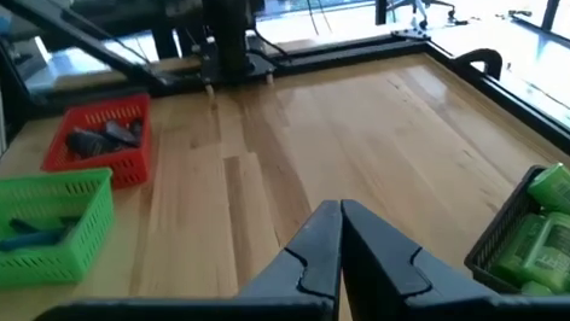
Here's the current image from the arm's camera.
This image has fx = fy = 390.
1. Estimate how far from the lens pixel column 5, row 127 is. (in inches) Format: JSON
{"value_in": 24.2}
2. Which is more close to camera, pixel column 525, row 197 or pixel column 350, row 255? Format: JSON
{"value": "pixel column 350, row 255"}
3. Depth reading at pixel column 509, row 17 in inches? Format: JSON
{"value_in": 128.3}
